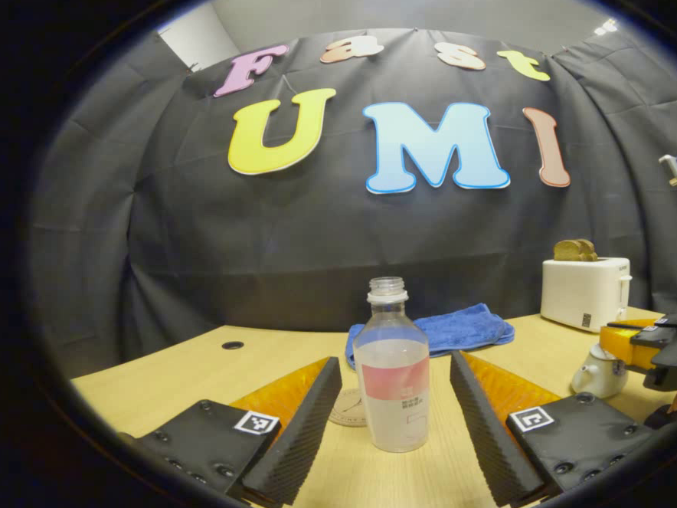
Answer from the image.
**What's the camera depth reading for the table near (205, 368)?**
Around 0.396 m.

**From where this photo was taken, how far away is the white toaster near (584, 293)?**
Around 0.289 m.

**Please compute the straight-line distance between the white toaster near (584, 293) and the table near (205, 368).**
Around 0.786 m.

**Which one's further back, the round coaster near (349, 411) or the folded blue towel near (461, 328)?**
The folded blue towel.

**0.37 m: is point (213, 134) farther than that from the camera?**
Yep.

